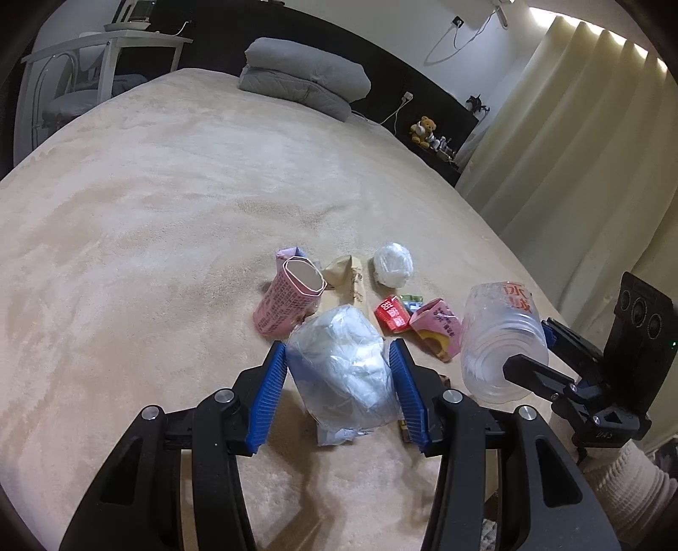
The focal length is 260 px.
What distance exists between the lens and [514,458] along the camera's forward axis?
0.05 meters

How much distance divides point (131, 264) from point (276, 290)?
0.421 feet

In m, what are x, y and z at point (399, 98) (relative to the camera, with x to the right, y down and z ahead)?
(0.439, -1.377, 1.567)

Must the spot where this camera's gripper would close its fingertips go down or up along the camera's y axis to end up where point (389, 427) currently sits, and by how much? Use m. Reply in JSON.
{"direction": "down", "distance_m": 0.084}

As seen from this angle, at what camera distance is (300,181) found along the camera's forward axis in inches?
15.87

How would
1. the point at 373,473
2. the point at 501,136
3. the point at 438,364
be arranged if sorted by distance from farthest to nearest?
the point at 501,136
the point at 438,364
the point at 373,473

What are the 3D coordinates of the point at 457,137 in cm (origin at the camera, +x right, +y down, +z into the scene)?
(106.2, -131.9, 193.8)

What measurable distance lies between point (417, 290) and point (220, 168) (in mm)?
328

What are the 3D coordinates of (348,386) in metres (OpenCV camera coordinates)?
(0.003, 0.037, 0.089)

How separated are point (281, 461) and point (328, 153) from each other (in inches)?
24.72

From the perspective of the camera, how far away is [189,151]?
0.32m

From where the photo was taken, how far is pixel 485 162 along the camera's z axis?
166.4 centimetres

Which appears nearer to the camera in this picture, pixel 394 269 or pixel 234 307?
pixel 234 307

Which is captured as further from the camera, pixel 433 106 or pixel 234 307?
pixel 433 106

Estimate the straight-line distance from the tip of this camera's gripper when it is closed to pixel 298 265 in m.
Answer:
0.07

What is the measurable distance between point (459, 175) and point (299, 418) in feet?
7.33

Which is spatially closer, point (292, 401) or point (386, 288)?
point (292, 401)

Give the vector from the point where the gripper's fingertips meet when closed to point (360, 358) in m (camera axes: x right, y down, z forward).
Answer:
(0.008, -0.007, -0.037)

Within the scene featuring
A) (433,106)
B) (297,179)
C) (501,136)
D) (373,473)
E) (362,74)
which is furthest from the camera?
(433,106)

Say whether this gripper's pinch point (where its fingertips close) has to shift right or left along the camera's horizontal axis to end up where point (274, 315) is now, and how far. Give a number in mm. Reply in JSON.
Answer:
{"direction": "left", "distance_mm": 47}

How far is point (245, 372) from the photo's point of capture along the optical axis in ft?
0.30

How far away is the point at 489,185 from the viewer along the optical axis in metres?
1.66

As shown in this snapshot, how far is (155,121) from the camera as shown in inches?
14.01

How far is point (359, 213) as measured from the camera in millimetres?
407

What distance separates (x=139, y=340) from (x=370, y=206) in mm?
409

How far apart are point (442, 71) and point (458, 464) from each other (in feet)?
7.84

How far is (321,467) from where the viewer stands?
0.14 meters
